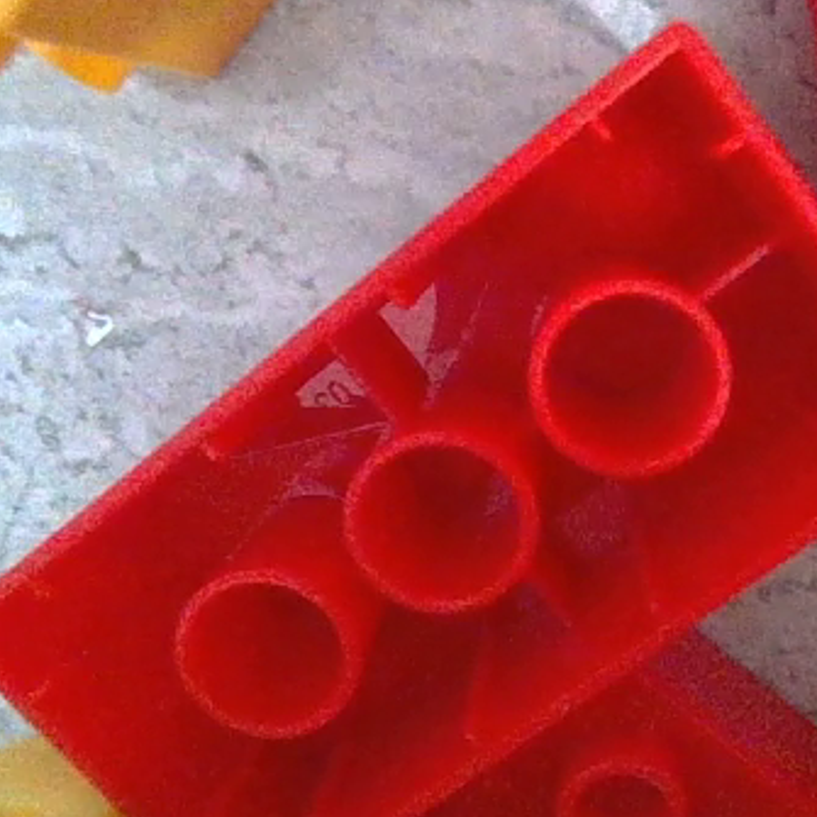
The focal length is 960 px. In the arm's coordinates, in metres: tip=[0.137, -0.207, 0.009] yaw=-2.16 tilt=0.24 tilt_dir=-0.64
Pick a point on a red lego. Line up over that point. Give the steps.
Red lego: at (345, 569)
Where the gripper would land: (556, 749)
Offset right in the picture: about -0.014 m
Offset up in the picture: about 0.029 m
Picture right, in the arm's axes = (cos(yaw), sin(yaw)) = (cos(-2.16), sin(-2.16)) = (-0.556, -0.831)
Picture up, in the arm's axes = (-sin(yaw), cos(yaw)) = (0.831, -0.556)
Move = offset right * picture right + offset up * picture up = -0.014 * (-0.556, -0.831) + 0.029 * (0.831, -0.556) = (0.032, -0.004) m
New position = tip + move = (0.137, -0.207) + (0.032, -0.004) = (0.169, -0.211) m
Length of the move = sqrt(0.032^2 + (-0.004)^2) = 0.032 m
Already lined up (within 0.02 m)? 0.032 >= 0.02, so no
